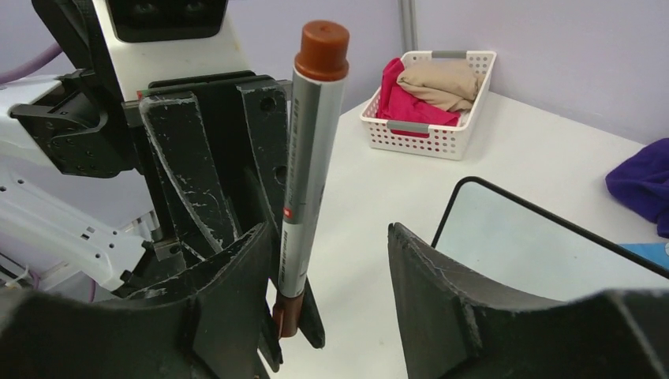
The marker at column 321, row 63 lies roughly 9.5 centimeters from the fingertips.
